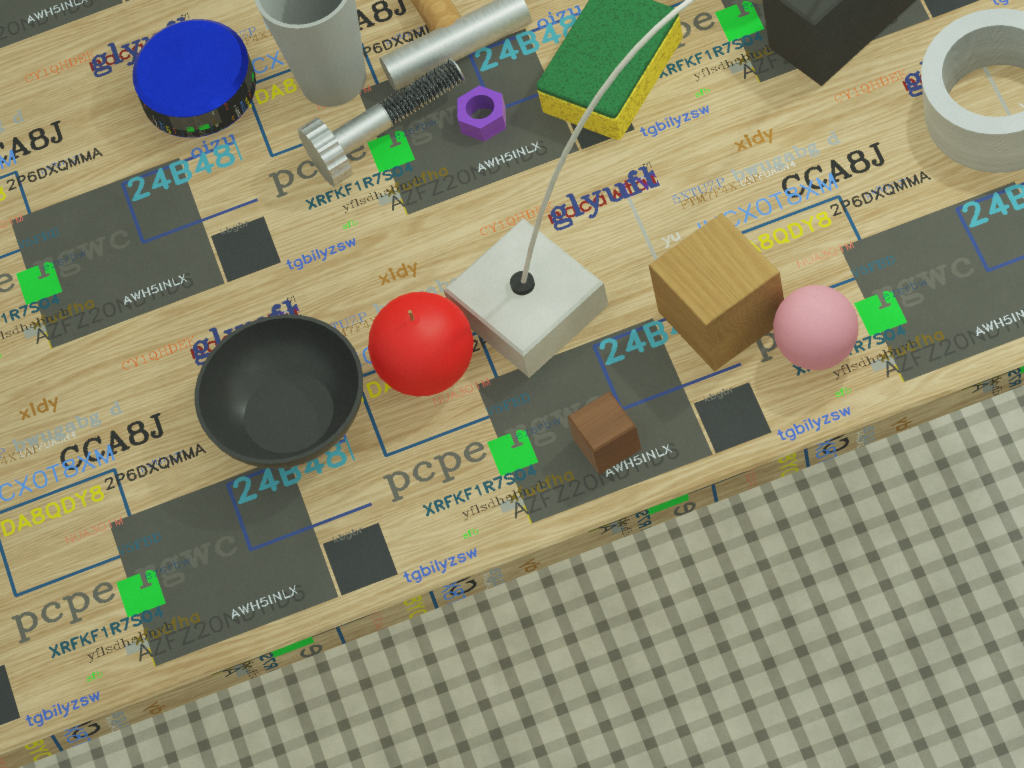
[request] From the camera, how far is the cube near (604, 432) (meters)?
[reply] 2.32 m
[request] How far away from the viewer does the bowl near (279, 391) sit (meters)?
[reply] 2.41 m
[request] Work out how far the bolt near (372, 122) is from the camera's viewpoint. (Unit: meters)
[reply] 2.47 m
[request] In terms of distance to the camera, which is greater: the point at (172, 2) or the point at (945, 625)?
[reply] the point at (945, 625)
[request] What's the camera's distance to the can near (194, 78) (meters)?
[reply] 2.51 m
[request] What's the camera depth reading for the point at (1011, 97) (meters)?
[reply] 2.45 m
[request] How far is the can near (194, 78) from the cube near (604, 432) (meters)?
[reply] 0.43 m
